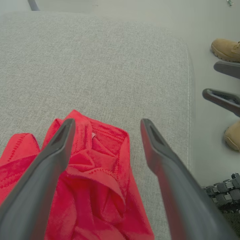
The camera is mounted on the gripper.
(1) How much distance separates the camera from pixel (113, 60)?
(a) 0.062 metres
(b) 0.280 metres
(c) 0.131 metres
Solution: (b)
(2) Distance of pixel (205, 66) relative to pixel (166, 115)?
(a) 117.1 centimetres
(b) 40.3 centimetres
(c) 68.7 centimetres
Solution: (c)
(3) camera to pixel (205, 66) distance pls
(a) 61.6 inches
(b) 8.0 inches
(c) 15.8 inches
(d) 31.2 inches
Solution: (d)
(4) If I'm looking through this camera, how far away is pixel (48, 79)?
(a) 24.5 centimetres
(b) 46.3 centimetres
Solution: (a)
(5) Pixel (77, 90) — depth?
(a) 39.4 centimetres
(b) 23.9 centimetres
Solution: (b)
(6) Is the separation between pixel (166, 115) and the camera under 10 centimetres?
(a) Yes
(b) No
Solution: (b)
